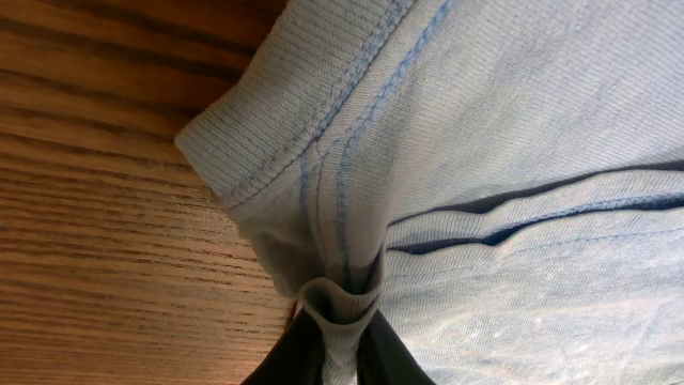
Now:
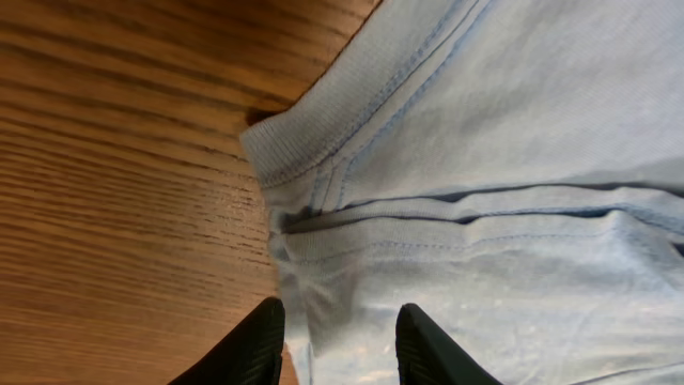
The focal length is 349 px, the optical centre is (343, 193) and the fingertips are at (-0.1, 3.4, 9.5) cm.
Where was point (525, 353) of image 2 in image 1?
[574, 372]
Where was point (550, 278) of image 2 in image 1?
[603, 282]
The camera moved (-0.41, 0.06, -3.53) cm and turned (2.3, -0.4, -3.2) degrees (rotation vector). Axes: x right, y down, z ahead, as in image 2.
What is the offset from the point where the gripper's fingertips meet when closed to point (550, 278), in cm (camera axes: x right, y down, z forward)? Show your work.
Same point in image 1: (603, 282)
Lens distortion: small
Corrected for the turn = (603, 282) rotated by (-2.3, 0.4, 3.2) degrees = (604, 312)
Disparity in x = 604 - 550 = 54 px
Pixels from centre = 604 - 343 = 261 px
Depth = (focal length * move right - pixels from centre * move ahead) / disparity = (349 * (-0.41) - 261 * (-3.53)) / 54 = (-143.09 - (-921.33)) / 54 = 778.24 / 54 = 14.4 cm
Right of the camera ≈ 8.7 cm
Down from the camera ≈ 3.6 cm
From the fingertips = (right, down, depth) - fingertips = (8.7, 3.6, 14.4) - (-0.1, 3.4, 9.5) = (8.8, 0.2, 4.9) cm
Is that point where the fingertips would close? no
